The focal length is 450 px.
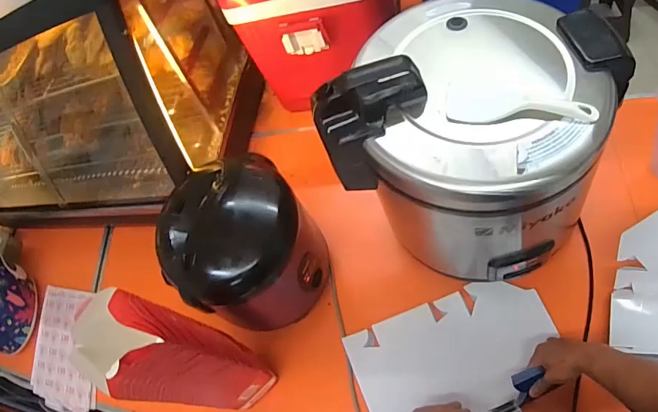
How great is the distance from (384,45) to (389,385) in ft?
1.782

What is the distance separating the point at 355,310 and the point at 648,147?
72.4 centimetres

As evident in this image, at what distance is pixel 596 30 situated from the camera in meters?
0.507

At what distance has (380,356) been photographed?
2.467 feet

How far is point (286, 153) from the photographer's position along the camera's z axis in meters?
1.085

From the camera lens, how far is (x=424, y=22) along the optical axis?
612 mm

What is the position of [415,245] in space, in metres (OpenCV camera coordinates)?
(0.145, 0.068, 0.754)

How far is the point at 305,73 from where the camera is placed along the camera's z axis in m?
0.933

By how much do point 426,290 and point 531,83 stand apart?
0.544 metres

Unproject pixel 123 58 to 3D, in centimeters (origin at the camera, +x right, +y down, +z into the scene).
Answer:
(-34.9, -22.5, 65.6)

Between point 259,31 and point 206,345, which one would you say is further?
point 259,31

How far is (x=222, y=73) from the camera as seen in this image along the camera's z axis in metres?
0.999

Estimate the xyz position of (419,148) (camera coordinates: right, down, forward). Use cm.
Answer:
(10.8, -6.8, 52.3)

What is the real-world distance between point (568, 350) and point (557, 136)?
328mm

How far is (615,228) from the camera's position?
0.727m

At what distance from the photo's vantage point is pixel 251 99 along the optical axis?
109.7cm

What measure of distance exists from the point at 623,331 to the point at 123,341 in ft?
2.463

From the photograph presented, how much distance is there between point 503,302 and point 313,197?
0.490 meters

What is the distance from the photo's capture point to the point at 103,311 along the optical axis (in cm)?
45.0
